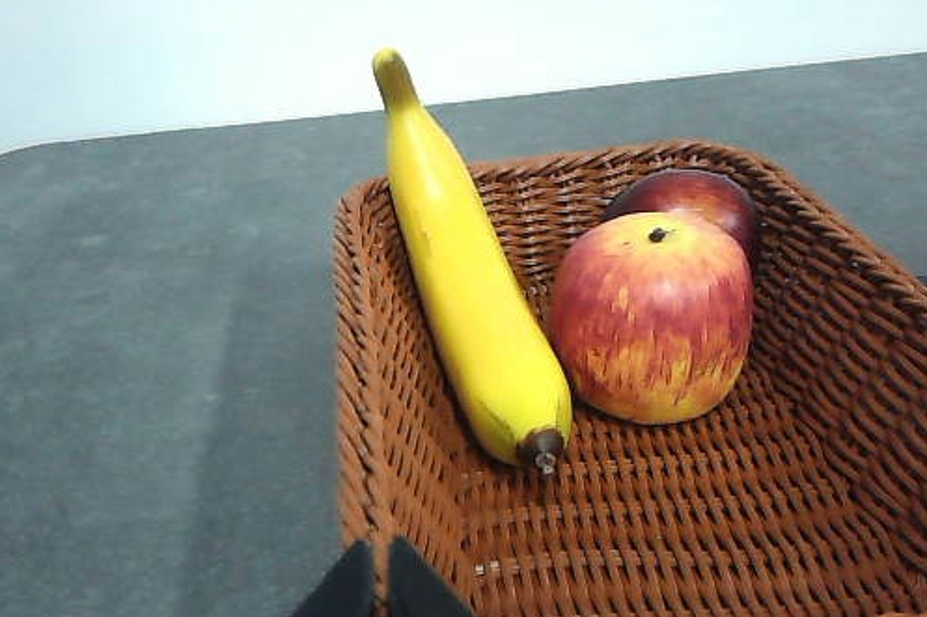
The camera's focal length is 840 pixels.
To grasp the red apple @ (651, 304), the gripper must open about 6.6 cm.
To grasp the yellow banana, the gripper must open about 3.7 cm.
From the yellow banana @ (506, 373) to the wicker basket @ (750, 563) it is 9.3 cm.
